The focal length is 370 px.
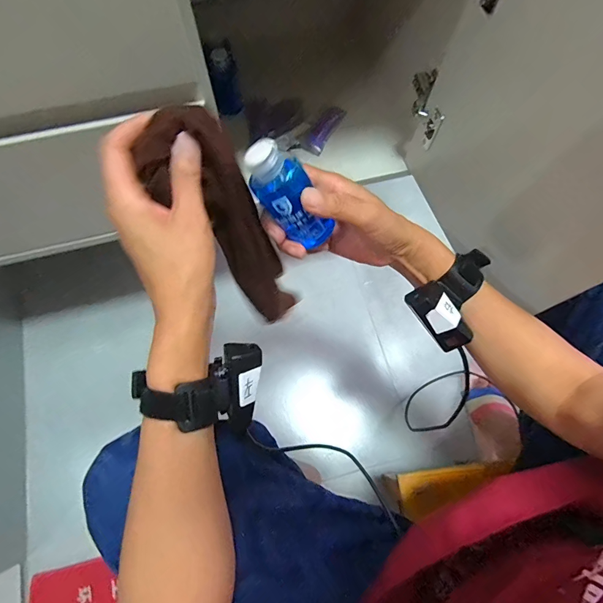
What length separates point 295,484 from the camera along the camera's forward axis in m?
0.403

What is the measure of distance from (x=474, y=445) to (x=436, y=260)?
58.5 cm

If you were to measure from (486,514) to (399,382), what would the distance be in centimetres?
47.8

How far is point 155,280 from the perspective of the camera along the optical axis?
0.260 metres

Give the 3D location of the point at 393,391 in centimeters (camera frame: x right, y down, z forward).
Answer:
(20.8, 20.4, 84.4)

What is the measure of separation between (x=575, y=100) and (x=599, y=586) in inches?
14.37

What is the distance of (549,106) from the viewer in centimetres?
35.1

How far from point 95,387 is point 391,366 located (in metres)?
0.675

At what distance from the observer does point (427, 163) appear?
537 millimetres

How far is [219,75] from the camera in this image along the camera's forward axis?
57.5 cm

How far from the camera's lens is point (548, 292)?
15.76 inches

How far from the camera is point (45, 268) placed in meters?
0.918

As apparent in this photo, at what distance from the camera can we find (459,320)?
0.351m

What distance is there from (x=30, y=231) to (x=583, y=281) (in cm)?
109.8

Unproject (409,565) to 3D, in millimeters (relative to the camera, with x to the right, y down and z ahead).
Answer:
(105, 256, 362)

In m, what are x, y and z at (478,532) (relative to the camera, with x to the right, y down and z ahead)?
(0.169, 0.220, 0.356)

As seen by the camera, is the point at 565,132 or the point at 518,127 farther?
the point at 518,127

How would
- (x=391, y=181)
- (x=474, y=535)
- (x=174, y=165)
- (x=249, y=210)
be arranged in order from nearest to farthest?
1. (x=174, y=165)
2. (x=249, y=210)
3. (x=474, y=535)
4. (x=391, y=181)

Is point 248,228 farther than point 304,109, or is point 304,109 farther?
point 304,109

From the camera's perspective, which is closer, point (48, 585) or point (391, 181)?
point (391, 181)

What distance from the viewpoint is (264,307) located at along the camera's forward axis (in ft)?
1.322

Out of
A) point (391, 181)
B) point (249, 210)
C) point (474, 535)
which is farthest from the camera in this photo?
point (391, 181)

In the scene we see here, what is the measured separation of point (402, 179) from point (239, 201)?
0.390 m
